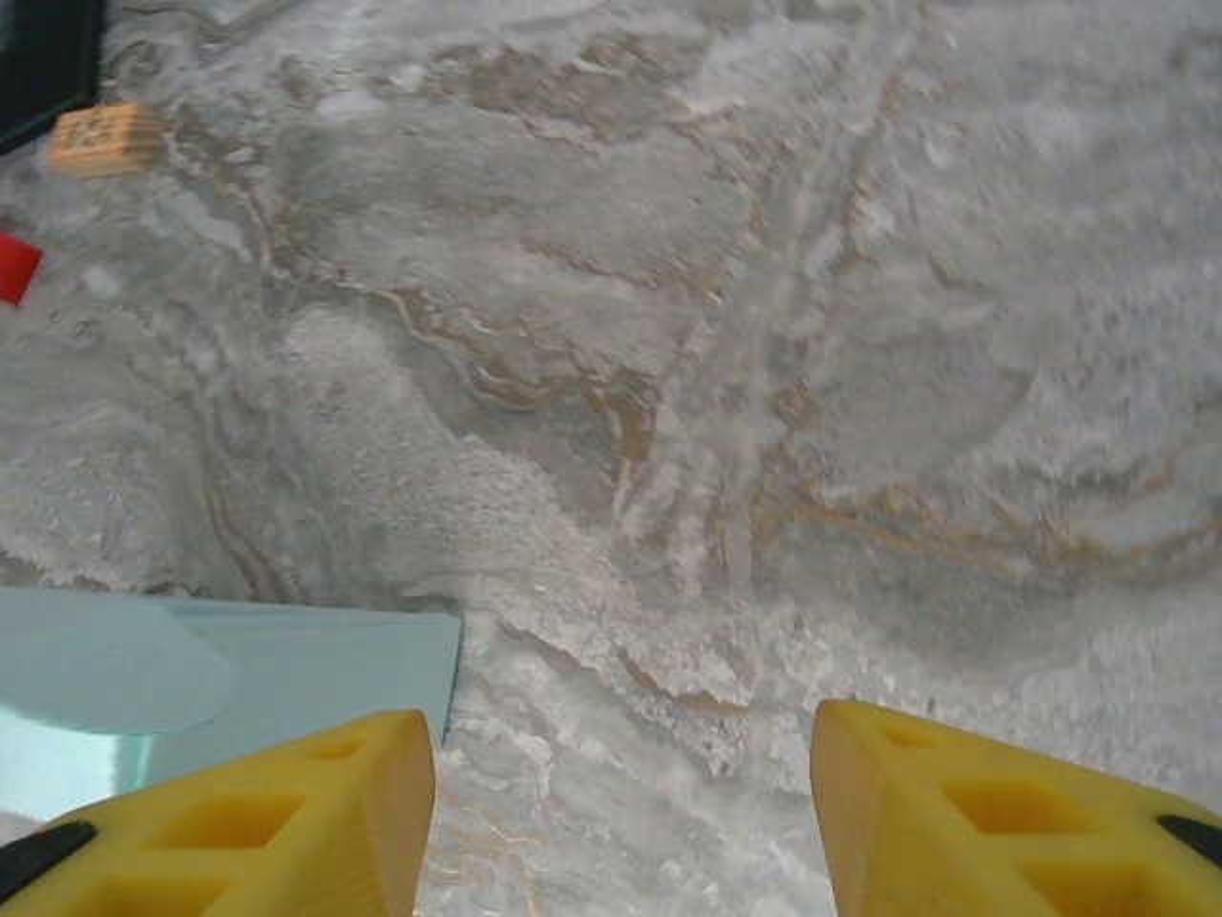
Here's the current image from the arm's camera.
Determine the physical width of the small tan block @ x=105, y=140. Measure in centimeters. 3.2
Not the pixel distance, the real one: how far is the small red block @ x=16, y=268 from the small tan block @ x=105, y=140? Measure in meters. 0.086
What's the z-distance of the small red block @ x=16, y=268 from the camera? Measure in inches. 14.9
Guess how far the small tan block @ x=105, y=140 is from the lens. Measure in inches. 14.1
